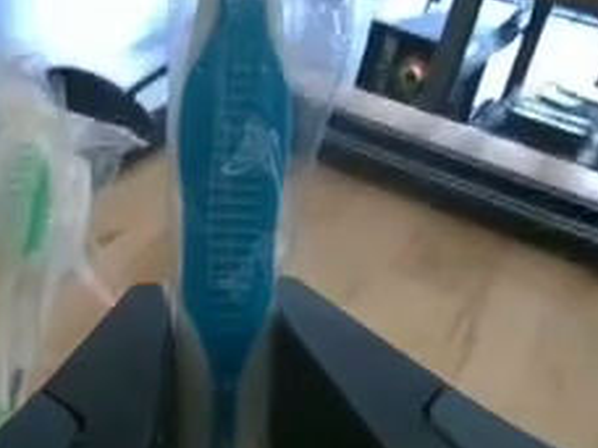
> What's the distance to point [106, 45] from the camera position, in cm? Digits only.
325.6
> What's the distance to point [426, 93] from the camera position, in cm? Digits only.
198.4
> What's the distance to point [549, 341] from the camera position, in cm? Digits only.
51.3
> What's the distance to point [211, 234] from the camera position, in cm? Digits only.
8.8
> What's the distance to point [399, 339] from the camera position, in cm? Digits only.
47.7
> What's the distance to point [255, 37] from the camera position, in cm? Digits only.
8.5
